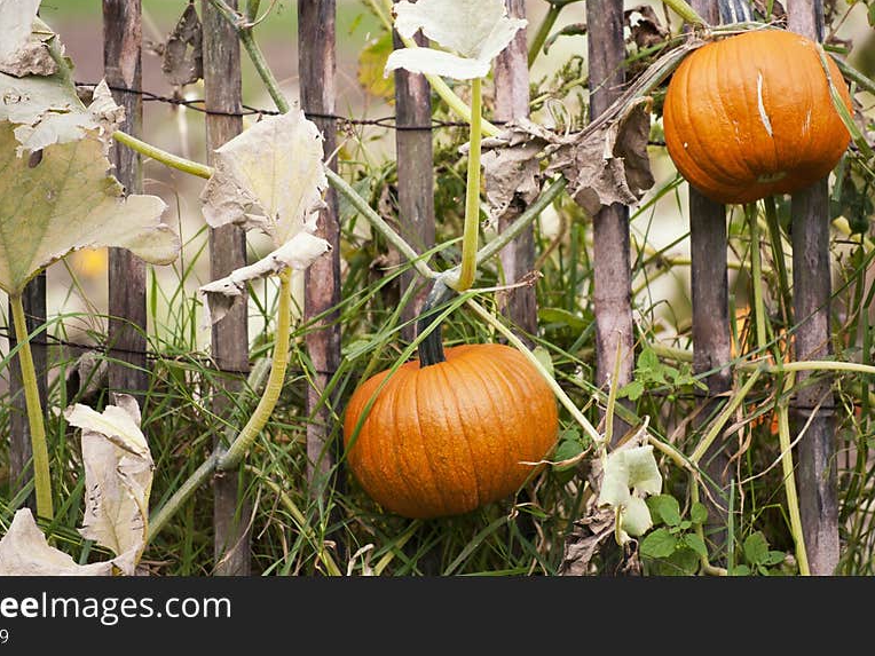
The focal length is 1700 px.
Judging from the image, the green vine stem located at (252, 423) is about 0.29m long.
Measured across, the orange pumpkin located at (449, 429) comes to 0.21m.
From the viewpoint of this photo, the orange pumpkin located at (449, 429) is 1.62m away.
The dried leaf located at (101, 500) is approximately 0.11m in width.
